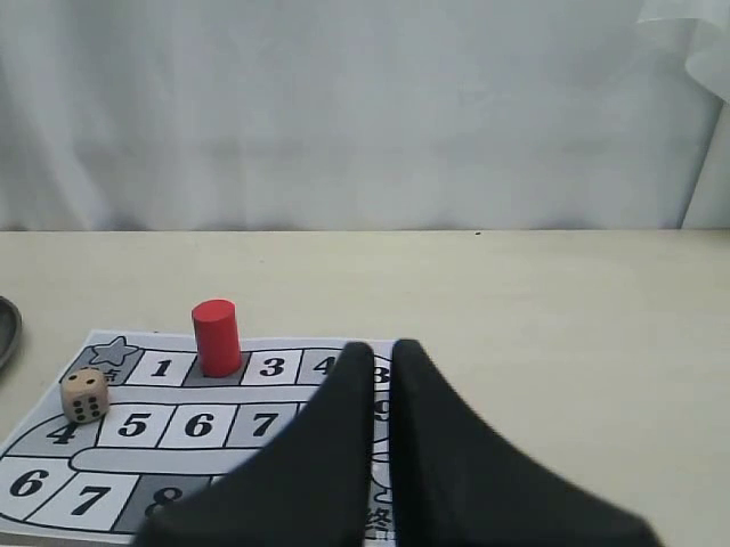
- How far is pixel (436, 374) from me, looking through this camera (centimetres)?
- Pixel (436, 374) sits about 10 centimetres away.
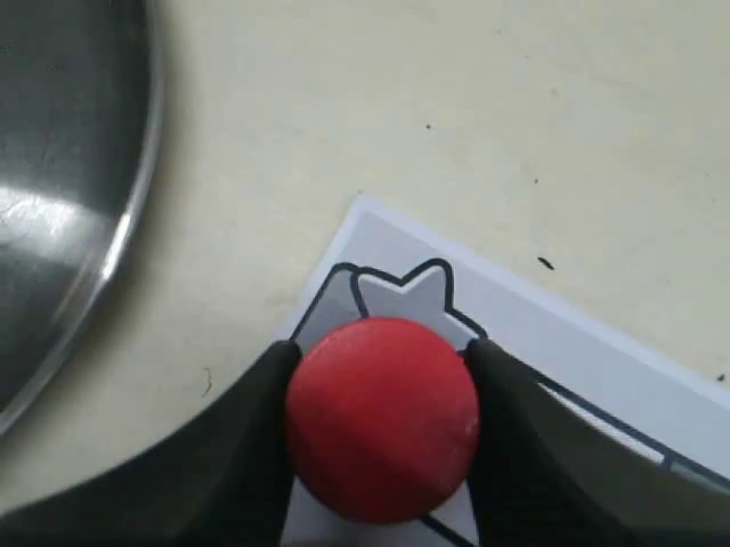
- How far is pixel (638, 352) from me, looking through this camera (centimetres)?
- Pixel (638, 352) sits about 15 centimetres away.
